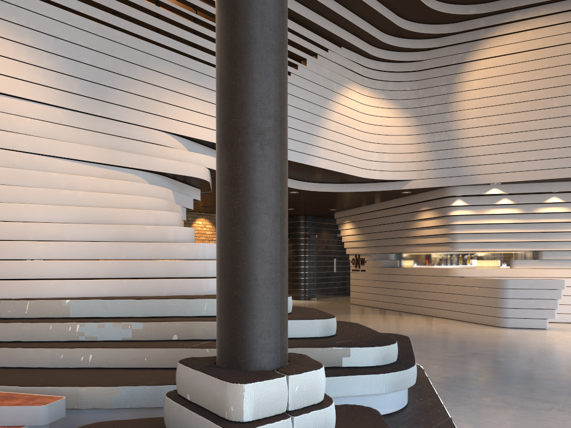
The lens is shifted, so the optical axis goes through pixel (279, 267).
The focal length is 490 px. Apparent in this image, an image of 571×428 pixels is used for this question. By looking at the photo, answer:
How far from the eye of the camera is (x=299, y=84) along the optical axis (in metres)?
8.15

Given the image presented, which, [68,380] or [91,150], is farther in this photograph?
[91,150]

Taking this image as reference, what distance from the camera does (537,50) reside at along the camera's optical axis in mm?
8809

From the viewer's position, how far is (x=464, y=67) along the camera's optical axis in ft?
30.9

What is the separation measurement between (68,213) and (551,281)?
8.11m

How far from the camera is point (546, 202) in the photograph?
935 cm

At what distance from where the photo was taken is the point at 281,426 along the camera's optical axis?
7.26 ft

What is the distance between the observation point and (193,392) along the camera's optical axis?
7.97 ft

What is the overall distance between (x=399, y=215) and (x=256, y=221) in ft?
32.0

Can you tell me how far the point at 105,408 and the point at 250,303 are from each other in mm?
1716

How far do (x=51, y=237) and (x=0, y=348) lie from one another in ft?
3.91

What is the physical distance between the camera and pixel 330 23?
27.9ft

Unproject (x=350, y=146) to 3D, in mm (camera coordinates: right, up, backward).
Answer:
(1337, 2278, -9304)

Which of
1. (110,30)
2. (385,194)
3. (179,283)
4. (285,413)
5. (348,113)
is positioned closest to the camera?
(285,413)

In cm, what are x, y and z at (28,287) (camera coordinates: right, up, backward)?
(-228, -18, -446)

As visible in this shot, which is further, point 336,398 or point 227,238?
point 336,398

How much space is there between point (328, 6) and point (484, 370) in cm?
617

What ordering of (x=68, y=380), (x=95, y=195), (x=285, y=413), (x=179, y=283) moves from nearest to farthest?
(x=285, y=413), (x=68, y=380), (x=179, y=283), (x=95, y=195)

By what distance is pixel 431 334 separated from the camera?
8298 mm

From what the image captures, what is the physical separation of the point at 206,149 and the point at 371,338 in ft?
12.9

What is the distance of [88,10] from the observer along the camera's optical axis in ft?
17.8

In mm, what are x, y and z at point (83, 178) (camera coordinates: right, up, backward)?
(-2094, 945, -5242)

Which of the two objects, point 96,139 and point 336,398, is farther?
point 96,139
